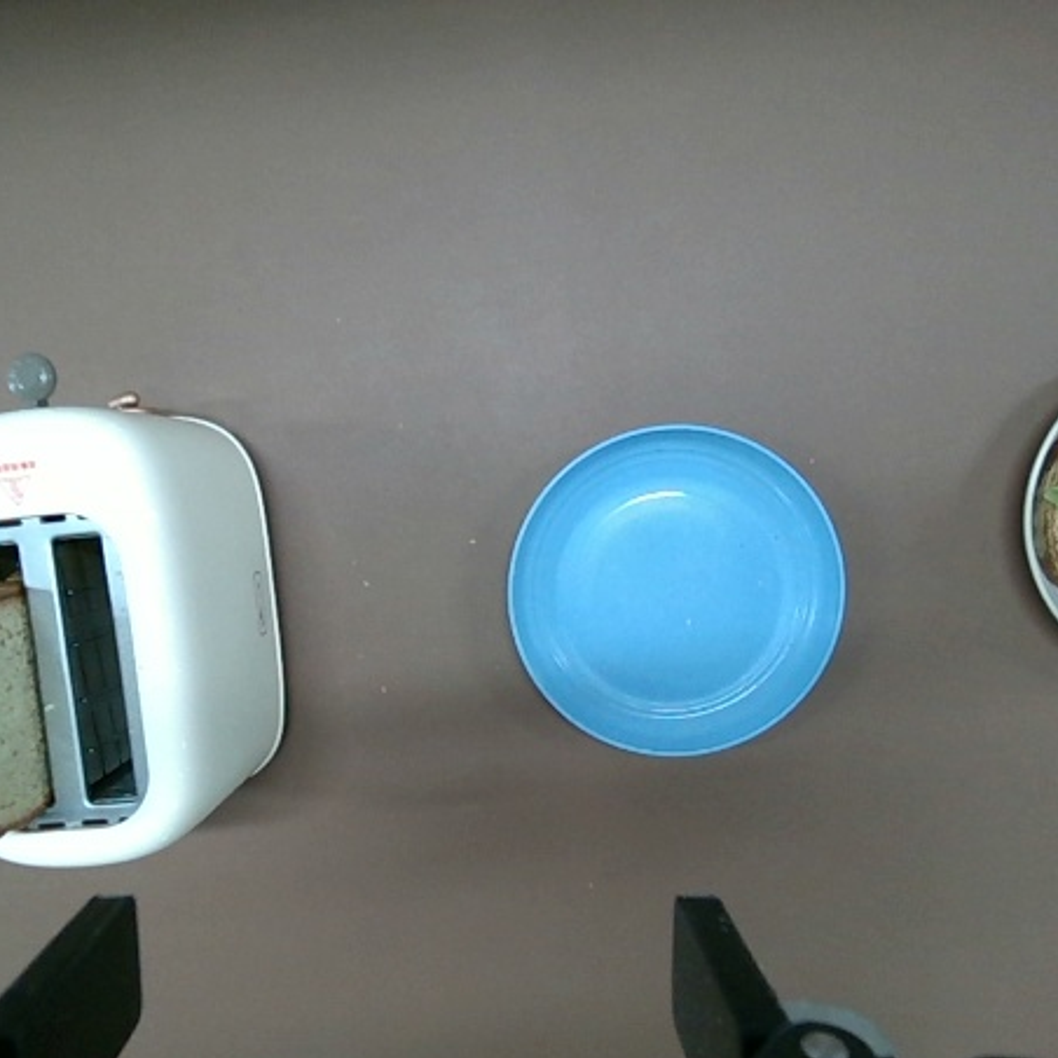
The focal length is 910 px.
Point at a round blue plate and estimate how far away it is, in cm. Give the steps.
Position in the image: (679, 560)
Endpoints: (509, 591), (843, 591)
Span in the image = 843 - 509 = 334 px
Real span ≈ 19.6 cm
Depth = focal length · real span / span in the image = 910 · 19.6 / 334 = 53.4 cm
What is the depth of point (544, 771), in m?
0.575
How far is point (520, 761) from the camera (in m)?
0.576
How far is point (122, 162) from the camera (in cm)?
55.6
